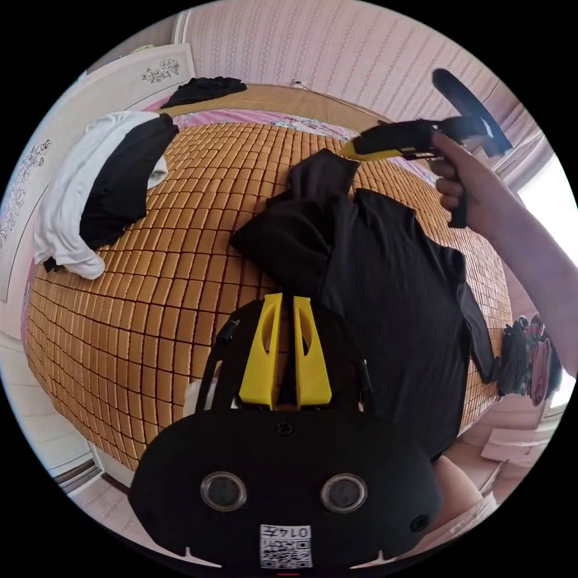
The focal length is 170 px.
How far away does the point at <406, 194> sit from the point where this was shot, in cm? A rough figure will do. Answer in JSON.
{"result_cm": 38}
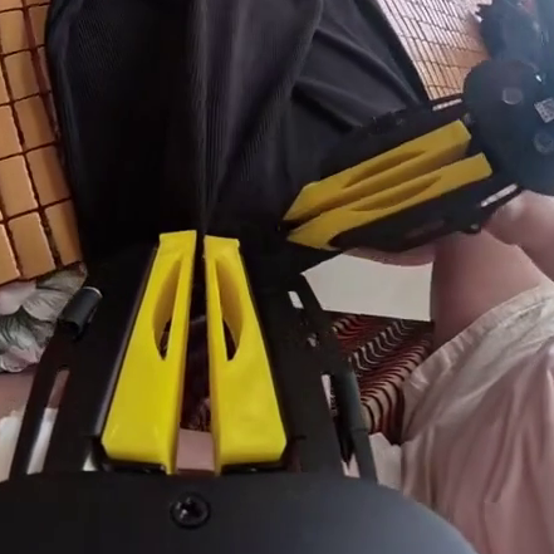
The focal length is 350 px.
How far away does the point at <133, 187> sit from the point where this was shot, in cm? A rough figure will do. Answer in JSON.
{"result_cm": 22}
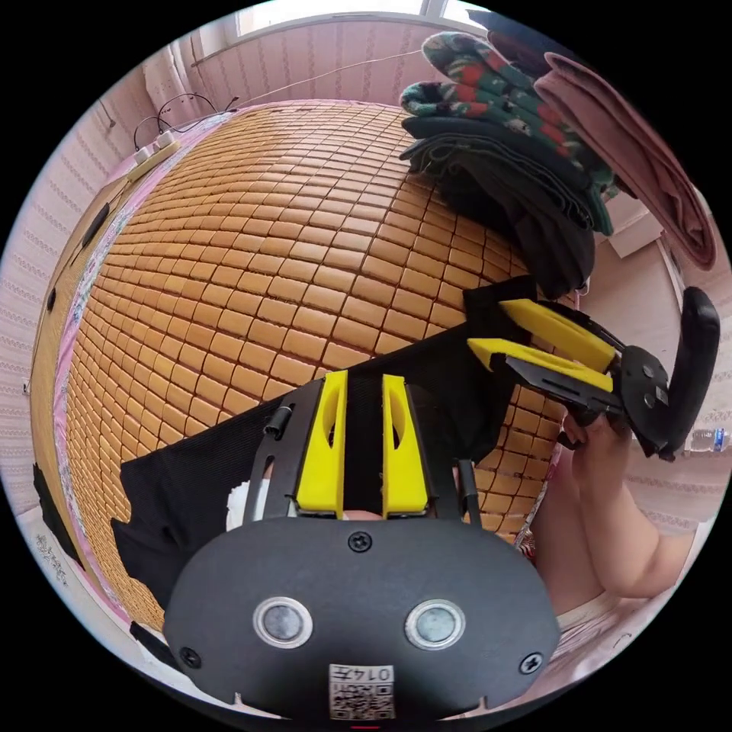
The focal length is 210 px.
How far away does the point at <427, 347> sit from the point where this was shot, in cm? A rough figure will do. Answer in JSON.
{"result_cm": 17}
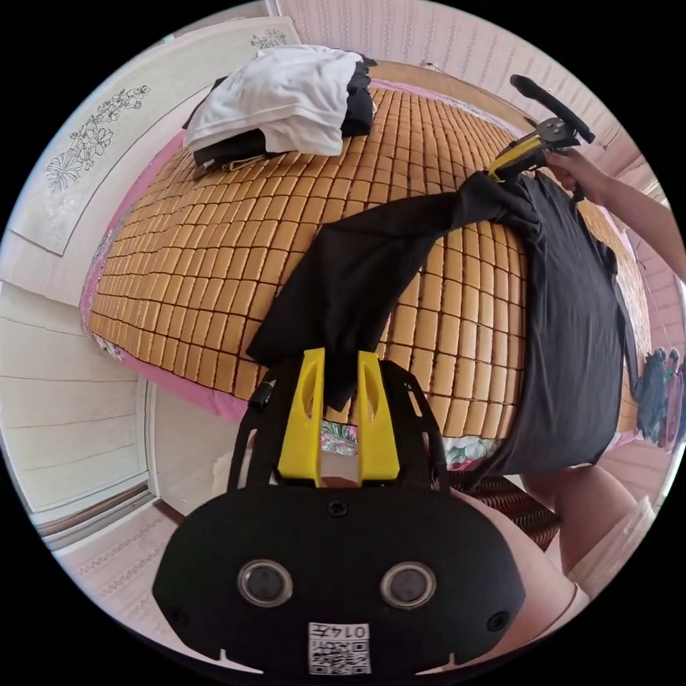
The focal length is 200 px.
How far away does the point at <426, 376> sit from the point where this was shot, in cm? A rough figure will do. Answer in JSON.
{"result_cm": 22}
